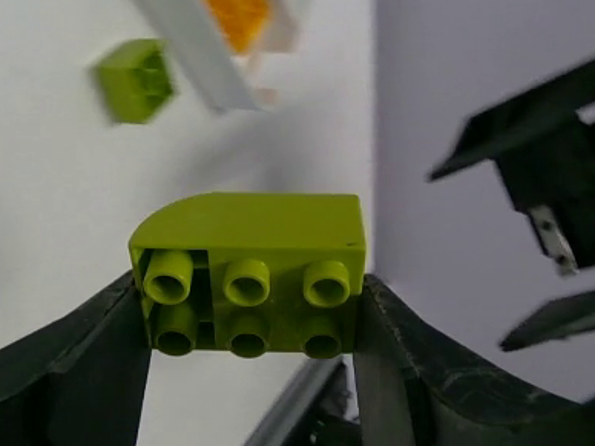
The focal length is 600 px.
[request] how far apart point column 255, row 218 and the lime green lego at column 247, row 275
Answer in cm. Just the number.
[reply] 1.4
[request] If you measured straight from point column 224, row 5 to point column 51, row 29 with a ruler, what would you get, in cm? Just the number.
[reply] 11.5
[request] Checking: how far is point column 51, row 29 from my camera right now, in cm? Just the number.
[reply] 25.9
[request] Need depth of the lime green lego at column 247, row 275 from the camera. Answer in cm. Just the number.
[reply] 11.6
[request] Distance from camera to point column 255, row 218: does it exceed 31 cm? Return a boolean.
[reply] false
